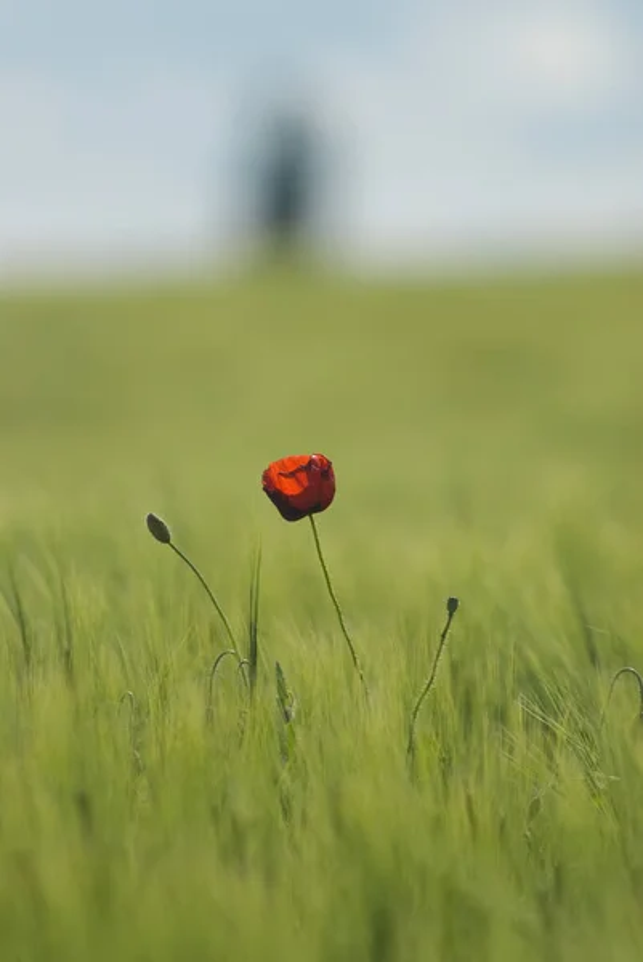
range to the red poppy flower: 153 centimeters
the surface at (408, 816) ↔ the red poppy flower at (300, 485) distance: 34 centimeters
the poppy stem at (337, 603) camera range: 161 centimeters
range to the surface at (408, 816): 128 centimeters
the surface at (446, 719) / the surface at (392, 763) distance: 13 centimeters
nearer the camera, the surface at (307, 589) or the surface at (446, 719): the surface at (446, 719)
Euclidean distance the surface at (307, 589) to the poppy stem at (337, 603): 37 centimeters
